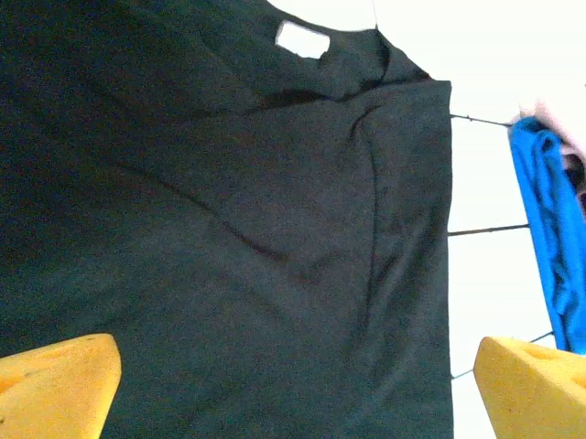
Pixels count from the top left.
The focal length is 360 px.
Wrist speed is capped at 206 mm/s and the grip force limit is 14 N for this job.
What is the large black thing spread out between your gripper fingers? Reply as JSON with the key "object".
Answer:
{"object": "garment"}
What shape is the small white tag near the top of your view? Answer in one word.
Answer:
Rectangular
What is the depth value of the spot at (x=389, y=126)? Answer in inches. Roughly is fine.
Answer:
10 inches
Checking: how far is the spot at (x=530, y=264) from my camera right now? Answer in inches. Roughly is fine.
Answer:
13 inches
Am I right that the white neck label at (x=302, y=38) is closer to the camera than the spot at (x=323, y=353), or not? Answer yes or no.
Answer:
no
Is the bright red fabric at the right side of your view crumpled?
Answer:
The crumpled fabric at the right side is bright blue, not red.
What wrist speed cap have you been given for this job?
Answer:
My wrist speed is capped at 206 mm/s.
